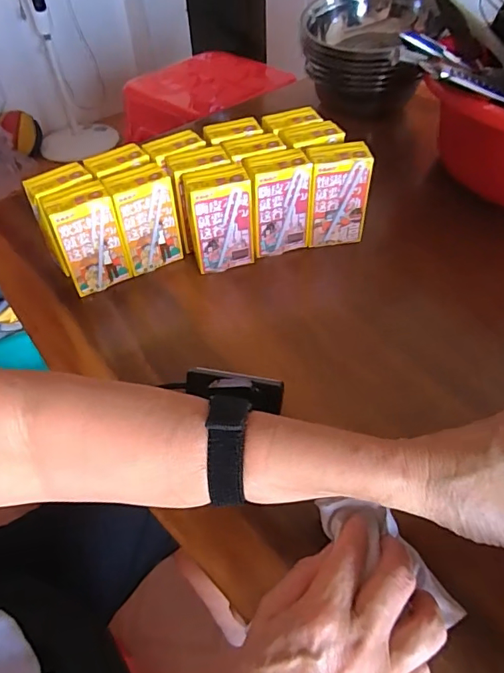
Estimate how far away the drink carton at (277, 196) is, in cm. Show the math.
Edges: (275, 151), (289, 251)
Real span ≈ 11.3 cm
Apparent span = √((289 − 275)² + (251 − 151)²) = 101 px
Focal length ≈ 480 px
Depth = focal length × real span ÷ apparent span = 480 × 11.3 ÷ 101 = 53.7 cm
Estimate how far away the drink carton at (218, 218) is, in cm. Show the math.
Edges: (212, 168), (230, 269)
Real span ≈ 11.2 cm
Apparent span = √((230 − 212)² + (269 − 168)²) = 103 px
Depth = focal length × real span ÷ apparent span = 480 × 11.2 ÷ 103 = 52.2 cm
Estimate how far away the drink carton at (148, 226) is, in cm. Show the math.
Edges: (132, 169), (166, 265)
Real span ≈ 11.3 cm
Apparent span = √((166 − 132)² + (265 − 169)²) = 102 px
Depth = focal length × real span ÷ apparent span = 480 × 11.3 ÷ 102 = 53.2 cm
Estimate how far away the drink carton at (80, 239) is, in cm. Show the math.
Edges: (64, 189), (104, 290)
Real span ≈ 11.6 cm
Apparent span = √((104 − 64)² + (290 − 189)²) = 109 px
Depth = focal length × real span ÷ apparent span = 480 × 11.6 ÷ 109 = 51.1 cm
